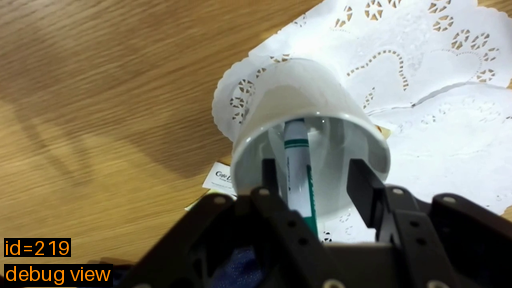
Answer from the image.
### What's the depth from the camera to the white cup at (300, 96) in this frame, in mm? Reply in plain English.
It's roughly 166 mm from the lens.

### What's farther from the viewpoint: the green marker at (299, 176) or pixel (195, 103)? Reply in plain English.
Pixel (195, 103), I'd say.

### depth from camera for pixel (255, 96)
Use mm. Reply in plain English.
Roughly 211 mm.

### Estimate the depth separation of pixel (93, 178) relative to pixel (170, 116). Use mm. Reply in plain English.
Looks like 46 mm.

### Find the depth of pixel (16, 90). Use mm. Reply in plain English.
237 mm, roughly.

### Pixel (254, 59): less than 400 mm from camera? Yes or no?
yes

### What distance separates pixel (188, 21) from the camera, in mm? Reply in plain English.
Estimated at 205 mm.

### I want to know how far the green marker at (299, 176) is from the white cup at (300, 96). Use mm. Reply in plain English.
Around 56 mm, point to point.

